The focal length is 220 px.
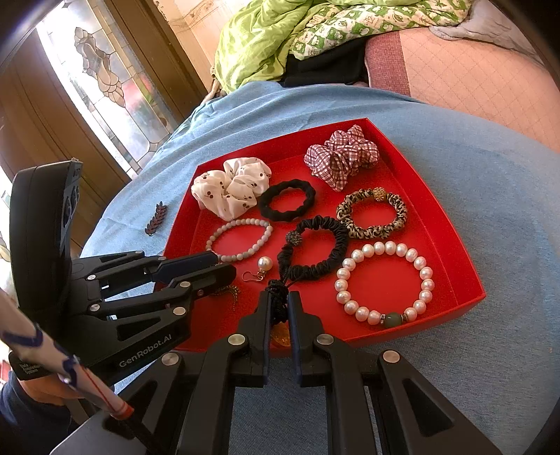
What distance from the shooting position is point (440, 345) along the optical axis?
0.096m

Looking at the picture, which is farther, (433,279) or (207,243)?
(207,243)

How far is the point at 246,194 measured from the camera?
221mm

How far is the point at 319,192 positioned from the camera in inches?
8.22

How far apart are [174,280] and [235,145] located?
288 mm

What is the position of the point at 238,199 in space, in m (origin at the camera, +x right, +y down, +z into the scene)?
(-0.038, -0.043, 0.214)

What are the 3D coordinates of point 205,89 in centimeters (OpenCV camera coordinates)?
(-37.3, -79.7, 87.7)

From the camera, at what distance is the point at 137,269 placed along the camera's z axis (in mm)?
140

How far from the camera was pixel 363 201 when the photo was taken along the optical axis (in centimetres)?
18.4

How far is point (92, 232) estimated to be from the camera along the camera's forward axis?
2.210 ft

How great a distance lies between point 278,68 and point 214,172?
0.470 meters

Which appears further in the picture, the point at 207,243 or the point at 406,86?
the point at 406,86

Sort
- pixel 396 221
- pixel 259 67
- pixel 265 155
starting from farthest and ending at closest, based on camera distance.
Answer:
1. pixel 259 67
2. pixel 265 155
3. pixel 396 221

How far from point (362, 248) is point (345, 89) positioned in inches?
15.14

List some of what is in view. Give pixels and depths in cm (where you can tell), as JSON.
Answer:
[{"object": "amber pendant", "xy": [281, 336], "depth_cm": 11.0}, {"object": "stained-glass door", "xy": [105, 88]}, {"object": "black knotted cord", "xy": [276, 293]}]

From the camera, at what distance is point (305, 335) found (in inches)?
3.07

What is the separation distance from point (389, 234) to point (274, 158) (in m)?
0.178

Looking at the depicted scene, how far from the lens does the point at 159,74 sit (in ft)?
2.206
